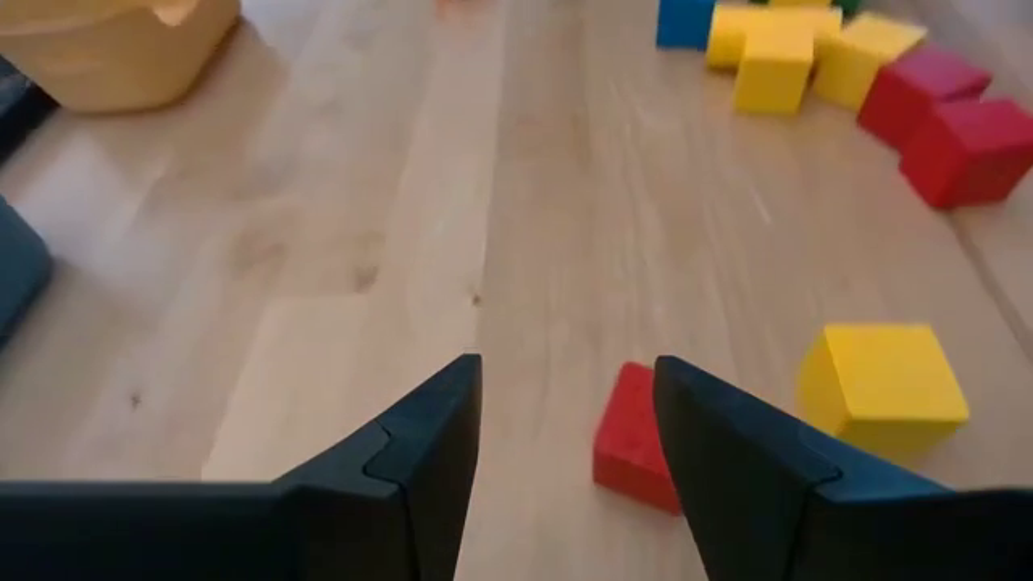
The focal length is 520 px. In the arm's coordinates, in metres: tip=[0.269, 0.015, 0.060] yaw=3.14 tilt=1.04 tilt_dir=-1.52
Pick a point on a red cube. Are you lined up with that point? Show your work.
Red cube: pixel (633, 436)
Going straight down, the gripper lands at: (576, 492)
Gap right in the picture ≈ 0.016 m
Gap up in the picture ≈ 0.006 m
Picture right, in the arm's axes = (cos(yaw), sin(yaw)) = (cos(3.14), sin(3.14)) = (-1.000, 0.002)
Picture up, in the arm's axes = (-sin(yaw), cos(yaw)) = (-0.002, -1.000)
Move = gap right * picture right + gap up * picture up = 0.016 * (-1.000, 0.002) + 0.006 * (-0.002, -1.000) = (-0.016, -0.006) m
Target = tip + move = (0.269, 0.015) + (-0.016, -0.006) = (0.253, 0.009) m
Length of the move = sqrt((-0.016)^2 + (-0.006)^2) = 0.017 m
Lined up (within 0.02 m)? 0.017 < 0.02, so yes
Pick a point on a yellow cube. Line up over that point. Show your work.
Yellow cube: pixel (883, 384)
Going straight down, the gripper lands at: (576, 492)
Gap right in the picture ≈ 0.084 m
Gap up in the picture ≈ 0.015 m
Picture right, in the arm's axes = (cos(yaw), sin(yaw)) = (cos(3.14), sin(3.14)) = (-1.000, 0.002)
Picture up, in the arm's axes = (-sin(yaw), cos(yaw)) = (-0.002, -1.000)
Move = gap right * picture right + gap up * picture up = 0.084 * (-1.000, 0.002) + 0.015 * (-0.002, -1.000) = (-0.084, -0.015) m
Target = tip + move = (0.269, 0.015) + (-0.084, -0.015) = (0.185, 0.000) m
Length of the move = sqrt((-0.084)^2 + (-0.015)^2) = 0.085 m
Lined up before moving (within 0.02 m)? 0.085 >= 0.02, so no
